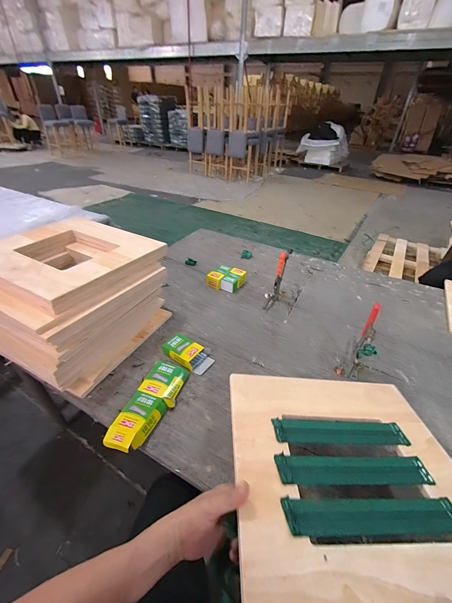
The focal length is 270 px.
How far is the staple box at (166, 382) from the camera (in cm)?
75.3
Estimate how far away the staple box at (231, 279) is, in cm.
118.3
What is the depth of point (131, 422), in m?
0.63
